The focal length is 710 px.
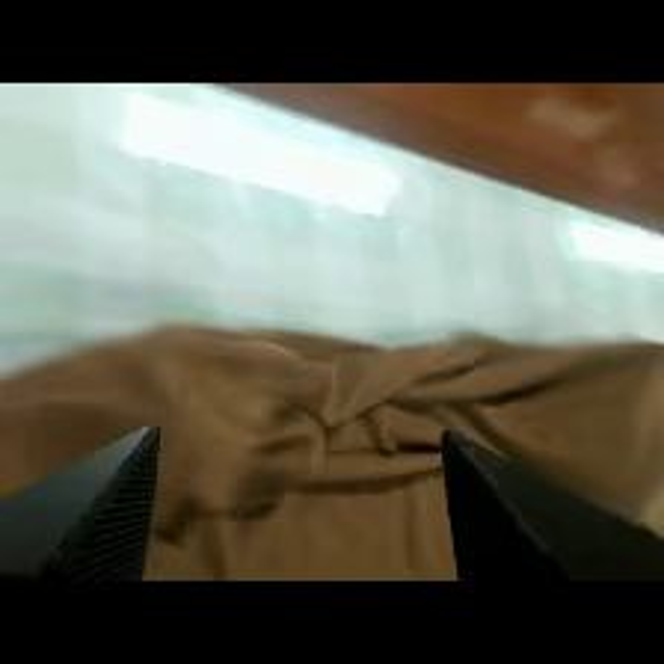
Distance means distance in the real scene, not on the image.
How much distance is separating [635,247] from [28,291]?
0.593 meters

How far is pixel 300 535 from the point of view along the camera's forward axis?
0.390 meters

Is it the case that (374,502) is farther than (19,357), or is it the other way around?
(374,502)

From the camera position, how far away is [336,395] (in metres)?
0.425

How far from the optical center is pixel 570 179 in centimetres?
61.8

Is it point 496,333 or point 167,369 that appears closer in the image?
point 167,369

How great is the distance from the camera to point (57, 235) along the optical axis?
0.354 meters

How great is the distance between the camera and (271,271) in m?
0.428

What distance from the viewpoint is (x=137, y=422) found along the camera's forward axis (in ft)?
1.144

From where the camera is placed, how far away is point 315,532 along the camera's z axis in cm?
39.6

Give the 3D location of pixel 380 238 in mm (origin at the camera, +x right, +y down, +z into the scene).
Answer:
(49, -73, 493)

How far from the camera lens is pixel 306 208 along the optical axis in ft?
1.505

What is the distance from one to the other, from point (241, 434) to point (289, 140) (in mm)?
202

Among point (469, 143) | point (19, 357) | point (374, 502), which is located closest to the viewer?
point (19, 357)

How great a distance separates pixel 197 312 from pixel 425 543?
0.647 feet

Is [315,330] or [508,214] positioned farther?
[508,214]

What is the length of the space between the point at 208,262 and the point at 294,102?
0.141 meters

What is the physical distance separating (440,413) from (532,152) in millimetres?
240

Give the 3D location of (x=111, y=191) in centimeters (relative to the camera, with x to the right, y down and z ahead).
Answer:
(-10.5, -8.1, 37.9)

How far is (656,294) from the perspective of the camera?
2.322 ft

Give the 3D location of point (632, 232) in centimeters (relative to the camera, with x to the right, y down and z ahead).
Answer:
(32.4, -11.1, 71.3)

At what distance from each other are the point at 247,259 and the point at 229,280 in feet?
0.065

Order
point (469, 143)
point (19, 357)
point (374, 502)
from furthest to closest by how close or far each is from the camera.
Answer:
point (469, 143) > point (374, 502) > point (19, 357)
